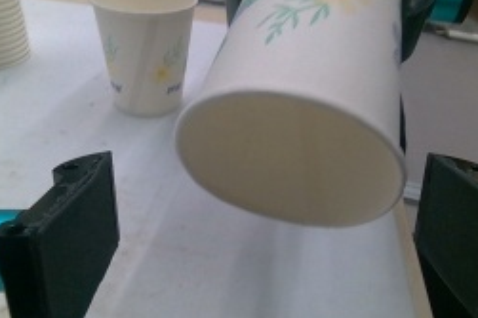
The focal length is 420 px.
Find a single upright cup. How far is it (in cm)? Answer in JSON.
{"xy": [147, 46], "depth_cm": 27.4}
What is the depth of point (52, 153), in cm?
27.0
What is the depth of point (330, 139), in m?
0.10
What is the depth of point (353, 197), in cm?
11.0
